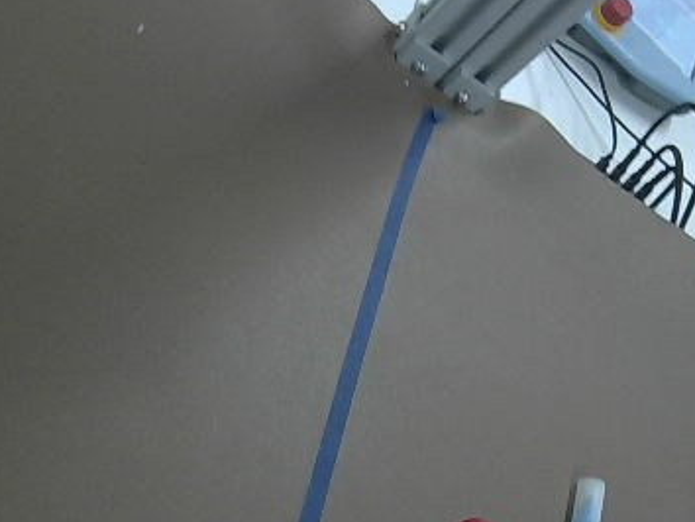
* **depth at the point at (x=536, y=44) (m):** 0.525
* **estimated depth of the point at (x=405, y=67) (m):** 0.564
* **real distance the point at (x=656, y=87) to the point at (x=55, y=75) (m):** 0.591
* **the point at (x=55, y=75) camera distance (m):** 0.447
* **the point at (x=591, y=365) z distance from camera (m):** 0.546
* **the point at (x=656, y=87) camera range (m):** 0.851
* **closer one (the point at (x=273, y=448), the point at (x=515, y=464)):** point at (x=273, y=448)
